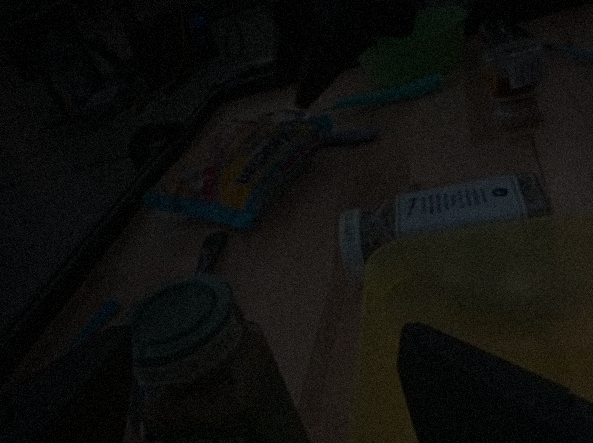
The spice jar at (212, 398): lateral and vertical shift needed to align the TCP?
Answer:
0.5 inches left, 2.3 inches down
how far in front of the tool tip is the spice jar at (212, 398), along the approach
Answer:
2.7 inches
